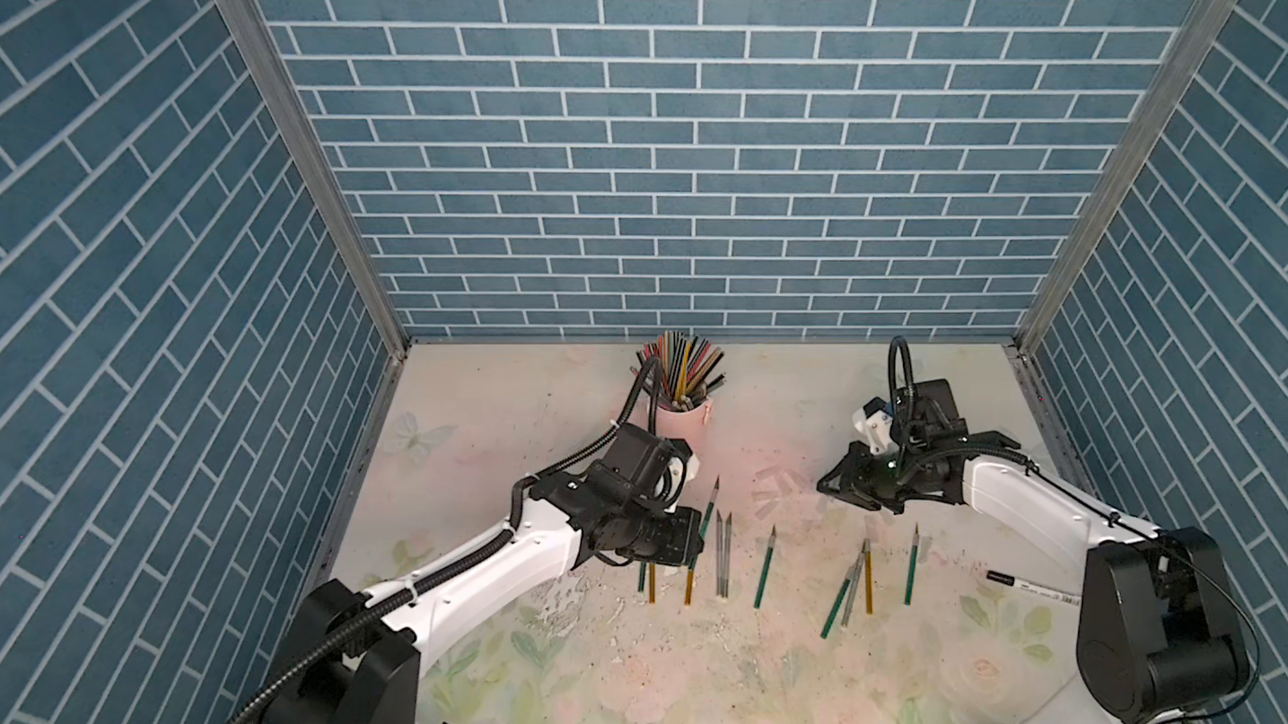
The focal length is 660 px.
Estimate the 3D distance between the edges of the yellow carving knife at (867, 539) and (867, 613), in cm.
10.7
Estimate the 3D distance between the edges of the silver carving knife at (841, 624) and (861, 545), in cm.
11.5
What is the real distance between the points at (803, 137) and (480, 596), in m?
0.775
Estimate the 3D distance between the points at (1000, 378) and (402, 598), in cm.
108.7
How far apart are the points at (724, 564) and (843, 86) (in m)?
0.688
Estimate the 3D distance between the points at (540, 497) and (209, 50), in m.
0.696
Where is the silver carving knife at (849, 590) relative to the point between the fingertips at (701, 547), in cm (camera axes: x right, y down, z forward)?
20.9, 8.0, 8.8
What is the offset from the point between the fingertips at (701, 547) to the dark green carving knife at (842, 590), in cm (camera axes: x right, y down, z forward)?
19.9, 8.0, 8.9
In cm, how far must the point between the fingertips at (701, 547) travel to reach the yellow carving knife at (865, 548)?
27.7
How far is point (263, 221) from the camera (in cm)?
87.8
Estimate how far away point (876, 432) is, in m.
0.858
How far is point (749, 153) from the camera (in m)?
0.983
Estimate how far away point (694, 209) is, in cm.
105.2
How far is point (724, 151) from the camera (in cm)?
98.2
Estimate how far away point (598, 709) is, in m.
0.826
